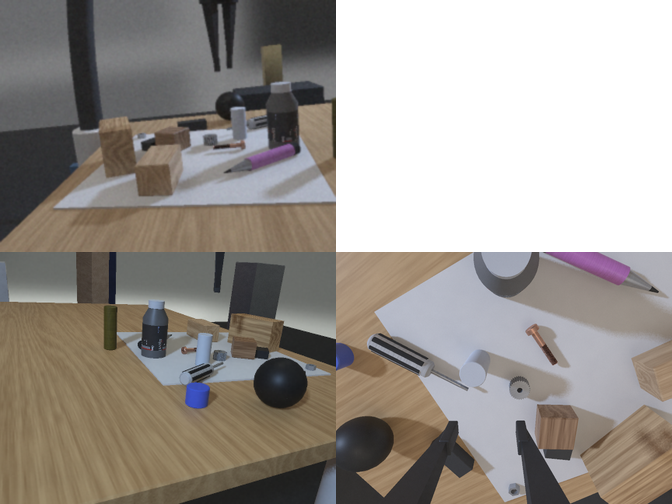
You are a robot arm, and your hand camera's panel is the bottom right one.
Question: What's the distance from my viewpoint to the gear located at x=519, y=383? [centimeters] Roughly is fine. Just the number.
Answer: 24

Question: What's the distance from my viewpoint to the marker located at x=604, y=268? [centimeters] Roughly is fine. Just the number.
Answer: 20

Question: What's the distance from my viewpoint to the block located at x=555, y=427? [centimeters] Roughly is fine. Just the number.
Answer: 24

Question: What's the distance from my viewpoint to the bolt located at x=541, y=343? [centimeters] Roughly is fine. Just the number.
Answer: 23

Question: What's the distance from my viewpoint to the box located at x=459, y=461? [centimeters] Roughly is fine. Just the number.
Answer: 28

Question: What's the distance from my viewpoint to the screwdriver located at x=406, y=357? [centimeters] Roughly is fine. Just the number.
Answer: 23

Question: Depth to point x=424, y=254, please. [centimeters] Roughly is fine. Just the number.
Answer: 21

